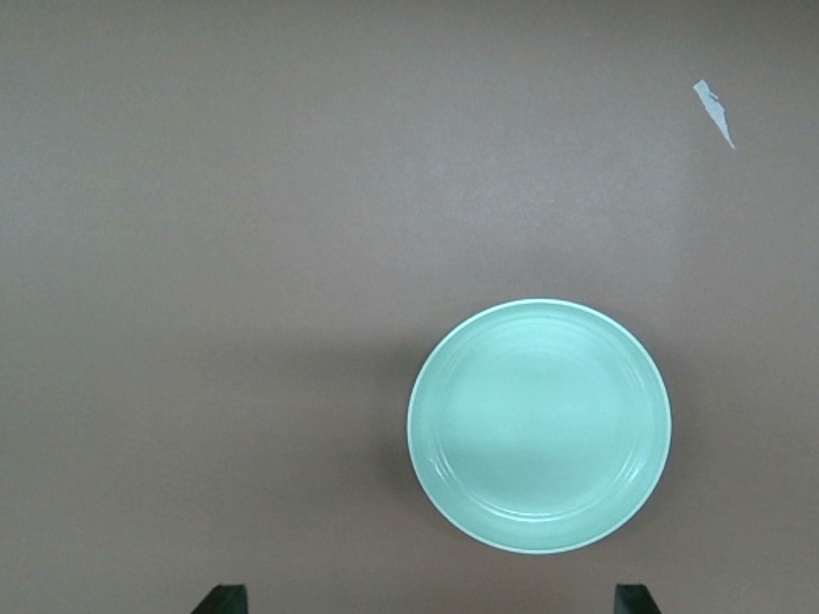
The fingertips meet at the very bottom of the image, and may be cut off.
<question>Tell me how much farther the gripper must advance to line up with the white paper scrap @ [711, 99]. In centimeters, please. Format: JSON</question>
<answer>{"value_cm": 30.5}</answer>
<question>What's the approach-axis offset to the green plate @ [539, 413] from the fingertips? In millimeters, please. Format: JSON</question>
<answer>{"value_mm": 320}</answer>
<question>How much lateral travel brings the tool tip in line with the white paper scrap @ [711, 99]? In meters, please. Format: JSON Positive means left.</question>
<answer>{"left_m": -0.184}</answer>
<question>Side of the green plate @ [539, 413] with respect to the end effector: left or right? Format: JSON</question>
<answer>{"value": "right"}</answer>
